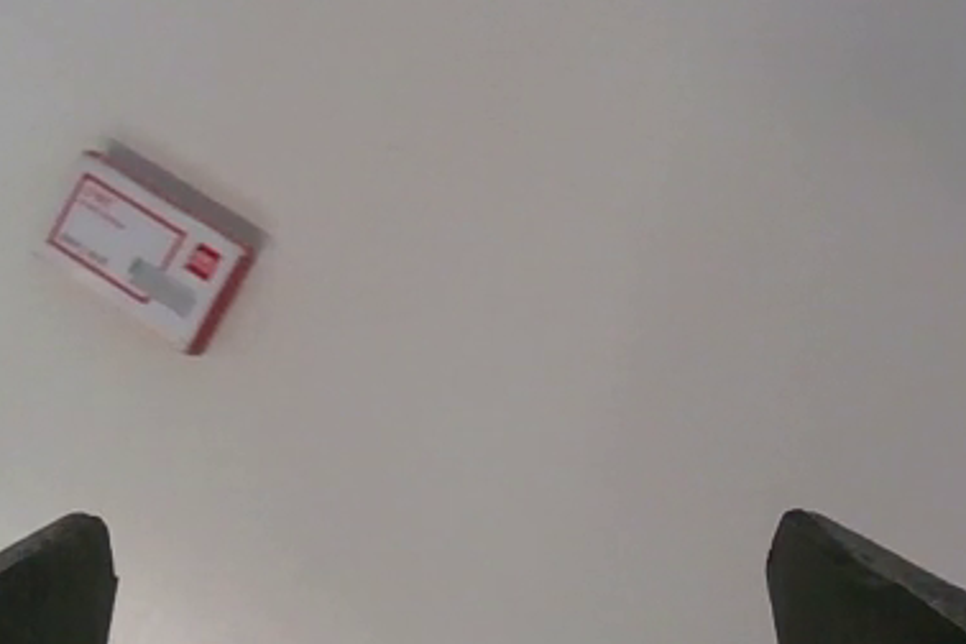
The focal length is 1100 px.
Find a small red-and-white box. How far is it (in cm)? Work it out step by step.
Location: (152, 241)
Edge pixels: (116, 304), (187, 186)
Apparent size = √((187 - 116)² + (304 - 186)²) = 138 px
Real size ≈ 4.6 cm
Depth = focal length · real size / apparent size = 1100 · 4.6 / 138 = 36.7 cm
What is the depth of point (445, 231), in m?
0.343
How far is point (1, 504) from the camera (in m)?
0.378
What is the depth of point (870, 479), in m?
0.312
